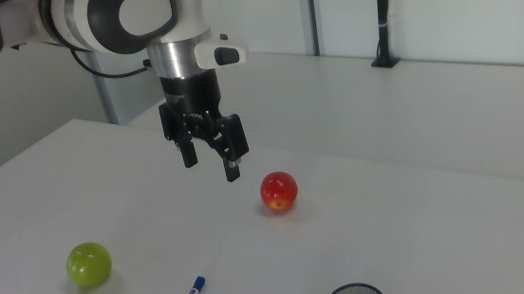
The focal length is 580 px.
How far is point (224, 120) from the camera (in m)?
0.777
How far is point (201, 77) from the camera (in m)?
0.769
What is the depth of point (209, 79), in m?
0.775
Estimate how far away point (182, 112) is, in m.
0.781
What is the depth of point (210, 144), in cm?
81.1
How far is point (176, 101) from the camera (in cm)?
77.6
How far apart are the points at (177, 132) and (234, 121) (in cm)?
10.8
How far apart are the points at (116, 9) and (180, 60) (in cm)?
12.3
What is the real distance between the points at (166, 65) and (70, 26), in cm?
12.7
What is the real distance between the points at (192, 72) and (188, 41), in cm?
4.1
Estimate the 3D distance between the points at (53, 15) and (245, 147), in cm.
29.0
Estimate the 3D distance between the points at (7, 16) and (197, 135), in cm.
28.2
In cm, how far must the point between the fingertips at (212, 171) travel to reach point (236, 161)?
6.3
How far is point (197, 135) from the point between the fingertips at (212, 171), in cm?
6.9
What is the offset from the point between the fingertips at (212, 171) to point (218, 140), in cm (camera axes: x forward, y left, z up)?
-6.1, -1.9, 4.2
